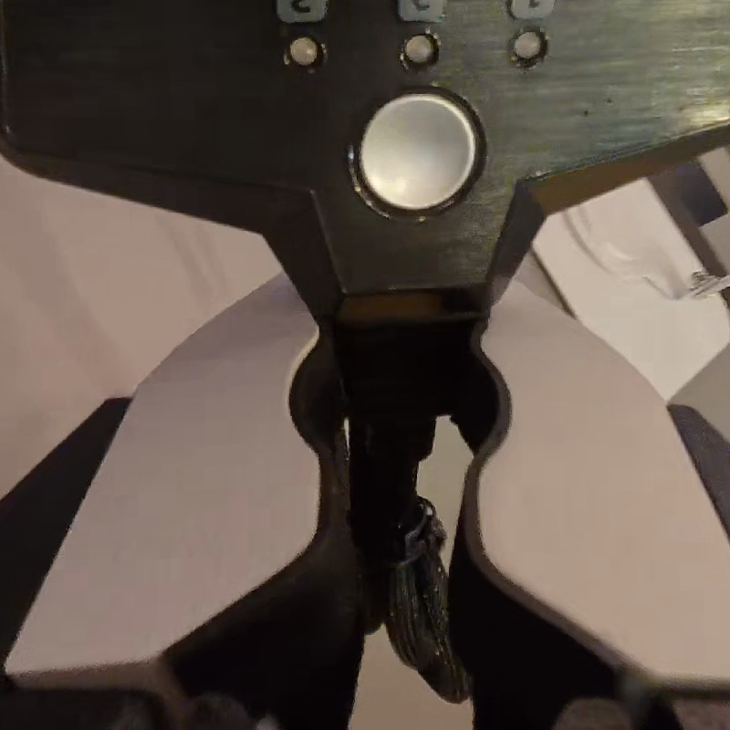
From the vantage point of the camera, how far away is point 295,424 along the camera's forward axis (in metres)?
0.090

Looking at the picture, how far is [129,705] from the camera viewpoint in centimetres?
6.3

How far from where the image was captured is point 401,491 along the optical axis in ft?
0.400

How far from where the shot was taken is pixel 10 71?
3.20 inches

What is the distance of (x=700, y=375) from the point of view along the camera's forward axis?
1.544 feet

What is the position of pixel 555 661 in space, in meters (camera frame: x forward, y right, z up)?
(0.068, 0.018, -0.027)

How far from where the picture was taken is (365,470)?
0.396ft

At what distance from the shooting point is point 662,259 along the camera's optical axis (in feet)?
1.596

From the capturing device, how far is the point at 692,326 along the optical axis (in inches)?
18.93

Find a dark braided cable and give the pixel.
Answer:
(418, 589)
